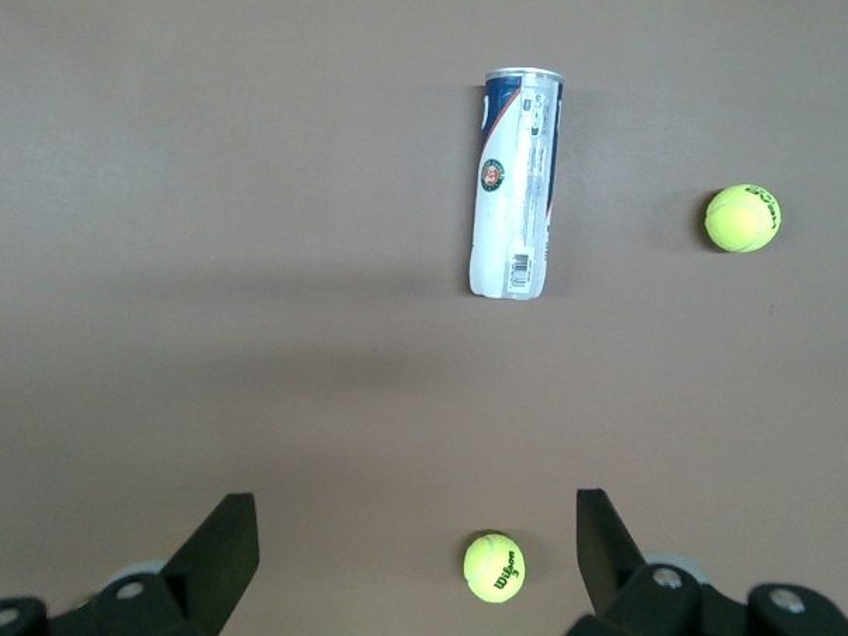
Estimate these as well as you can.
What is the forward (approach-axis) distance from the jaw tips to the can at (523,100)?
(a) 0.20 m
(b) 0.34 m
(c) 0.59 m
Answer:
b
Sideways adjustment for the can?
(a) 0.08 m to the right
(b) 0.08 m to the left
Answer:
a
